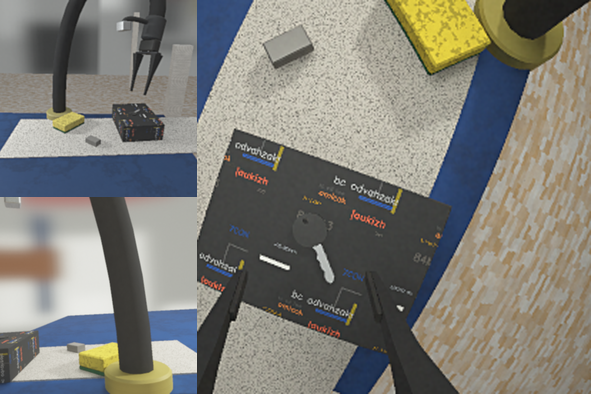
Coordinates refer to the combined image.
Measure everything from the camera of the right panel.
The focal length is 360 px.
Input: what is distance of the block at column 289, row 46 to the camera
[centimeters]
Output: 26.4 centimeters.
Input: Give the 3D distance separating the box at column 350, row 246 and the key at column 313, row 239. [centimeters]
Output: 2.6 centimeters.
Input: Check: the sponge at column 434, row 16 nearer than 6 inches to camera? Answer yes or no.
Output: No.
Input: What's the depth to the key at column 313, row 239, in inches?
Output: 9.3 inches.
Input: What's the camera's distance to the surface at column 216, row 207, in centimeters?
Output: 22.9 centimeters.
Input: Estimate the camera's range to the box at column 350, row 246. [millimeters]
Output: 242 millimeters.
